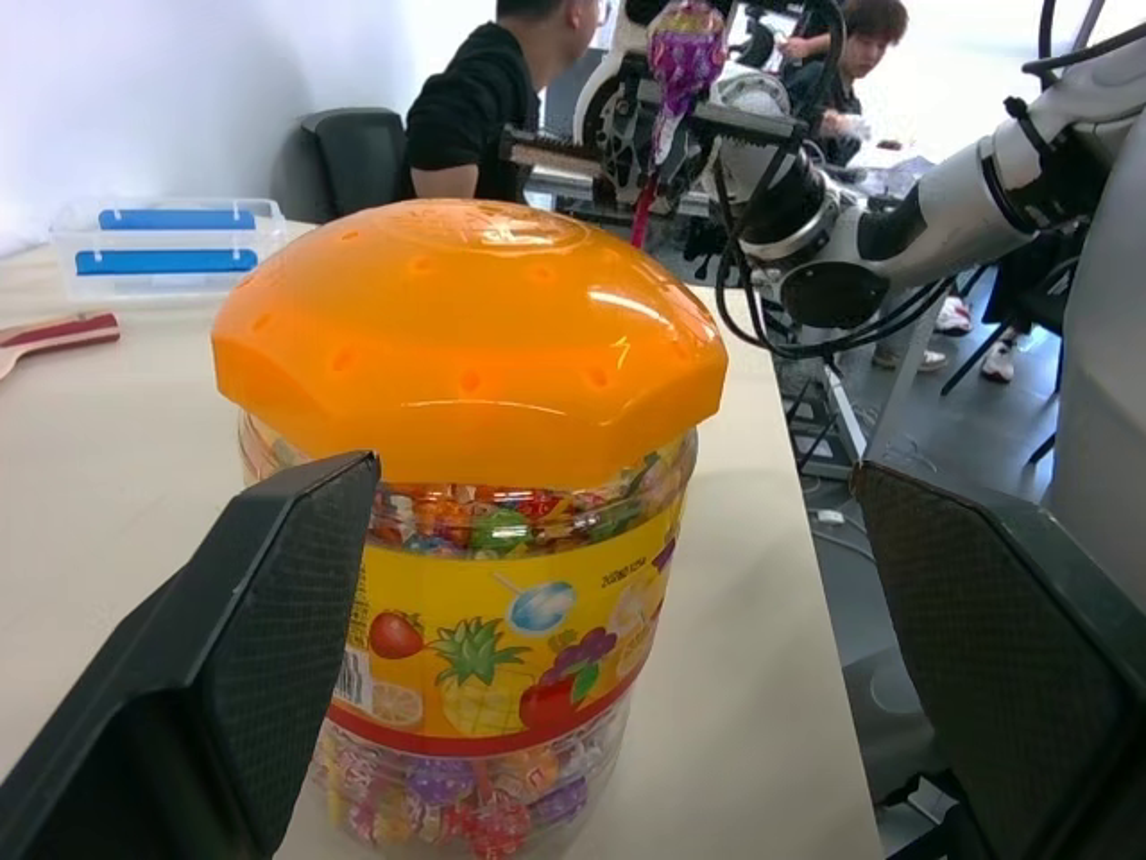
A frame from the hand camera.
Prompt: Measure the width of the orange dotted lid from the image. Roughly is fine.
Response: 122 mm, roughly.

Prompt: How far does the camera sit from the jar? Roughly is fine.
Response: 156 mm.

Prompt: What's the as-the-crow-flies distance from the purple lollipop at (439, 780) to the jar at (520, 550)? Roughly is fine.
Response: I get 89 mm.

